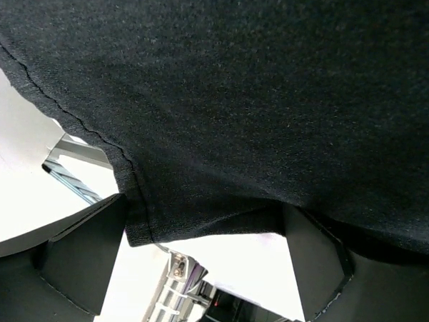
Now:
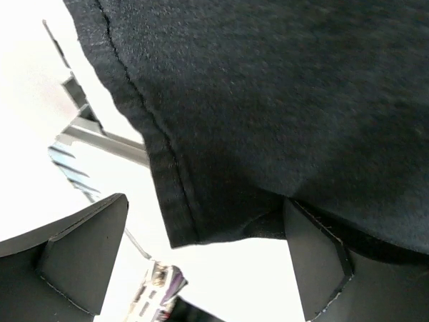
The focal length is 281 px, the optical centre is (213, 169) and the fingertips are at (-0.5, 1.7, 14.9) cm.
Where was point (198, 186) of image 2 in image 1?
[154, 191]
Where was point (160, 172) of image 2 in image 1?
[121, 178]
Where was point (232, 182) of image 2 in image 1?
[189, 186]
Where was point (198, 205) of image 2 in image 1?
[153, 207]
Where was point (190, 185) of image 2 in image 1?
[146, 190]
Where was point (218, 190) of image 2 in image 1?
[174, 195]
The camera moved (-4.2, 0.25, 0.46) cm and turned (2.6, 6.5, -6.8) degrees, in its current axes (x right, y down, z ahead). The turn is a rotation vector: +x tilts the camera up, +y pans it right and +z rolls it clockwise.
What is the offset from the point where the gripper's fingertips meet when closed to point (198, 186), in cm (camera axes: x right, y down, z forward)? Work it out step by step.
Match in image 1: (154, 191)
Lens distortion: small
Corrected for the turn = (154, 191) rotated by (-2.6, -6.5, 6.8) degrees = (116, 195)
Disparity in x = 116 - 198 = -82 px
Pixels from centre = 116 - 213 = -97 px
Depth = (focal length * move right - pixels from centre * move ahead) / disparity = (281 * (-4.2) - (-97) * 0.46) / (-82) = (-1180.2 - (-44.62)) / (-82) = -1135.58 / (-82) = 13.8 cm
Right of the camera = (x - centre x) * depth / focal length = (198 - 213) * 13.8 / 281 = -0.7 cm
Down from the camera = (y - centre y) * depth / focal length = (186 - 169) * 13.8 / 281 = 0.8 cm
Offset = (right, down, depth) - fingertips = (-0.7, 0.8, 13.8) - (-0.5, 1.7, 14.9) = (-0.2, -0.9, -1.1) cm
If I closed now, would that point be between the fingertips? maybe
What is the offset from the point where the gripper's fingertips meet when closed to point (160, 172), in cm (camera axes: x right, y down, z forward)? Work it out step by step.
Match in image 1: (121, 178)
Lens distortion: small
Corrected for the turn = (121, 178) rotated by (-2.6, -6.5, 6.8) degrees = (83, 178)
Disparity in x = 83 - 160 = -77 px
Pixels from centre = 83 - 213 = -130 px
Depth = (focal length * move right - pixels from centre * move ahead) / disparity = (281 * (-4.2) - (-130) * 0.46) / (-77) = (-1180.2 - (-59.8)) / (-77) = -1120.4 / (-77) = 14.6 cm
Right of the camera = (x - centre x) * depth / focal length = (160 - 213) * 14.6 / 281 = -2.8 cm
Down from the camera = (y - centre y) * depth / focal length = (172 - 169) * 14.6 / 281 = 0.2 cm
Offset = (right, down, depth) - fingertips = (-2.8, 0.2, 14.6) - (-0.5, 1.7, 14.9) = (-2.3, -1.5, -0.3) cm
If I closed now, would that point be between the fingertips? maybe
